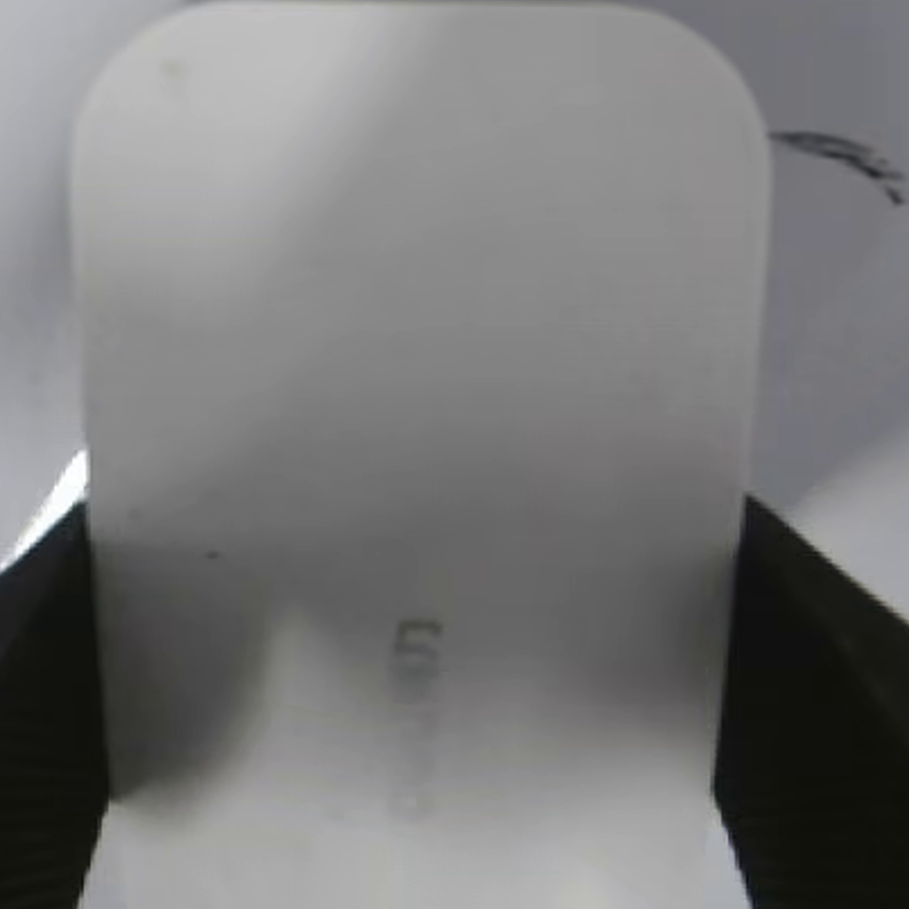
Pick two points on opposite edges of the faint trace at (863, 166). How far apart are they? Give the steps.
Real size ~ 1.6 cm
Edges: (791, 129), (908, 189)
Size in the image = sqrt((908 - 791)**2 + (189 - 129)**2) = 131 px
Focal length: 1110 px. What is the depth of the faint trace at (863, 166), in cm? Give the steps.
Distance = focal length * real size / size in the image = 1110 * 1.6 / 131 = 13.6 cm
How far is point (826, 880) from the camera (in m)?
0.084
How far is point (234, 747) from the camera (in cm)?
10.8
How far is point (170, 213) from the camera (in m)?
0.098
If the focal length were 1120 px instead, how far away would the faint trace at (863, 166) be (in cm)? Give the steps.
Distance = focal length * real size / size in the image = 1120 * 1.6 / 131 = 13.7 cm
